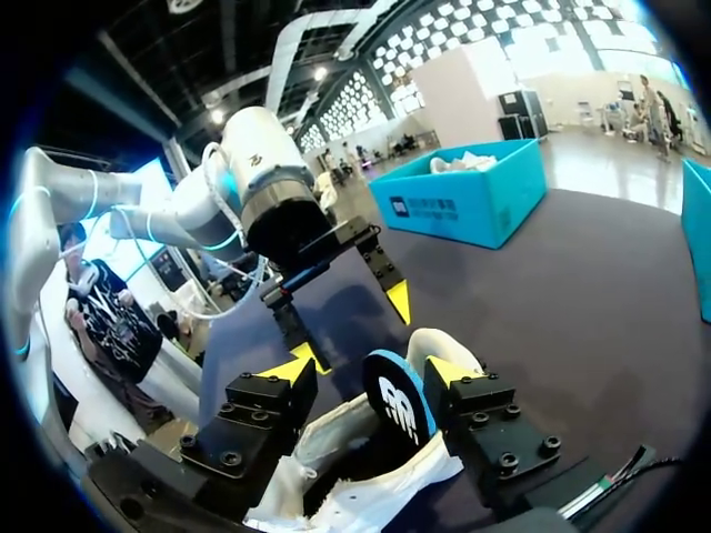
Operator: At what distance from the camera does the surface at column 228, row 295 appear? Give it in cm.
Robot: 343 cm
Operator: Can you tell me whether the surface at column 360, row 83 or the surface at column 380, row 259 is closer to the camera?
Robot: The surface at column 380, row 259
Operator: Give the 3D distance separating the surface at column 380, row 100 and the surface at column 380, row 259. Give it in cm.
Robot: 698 cm
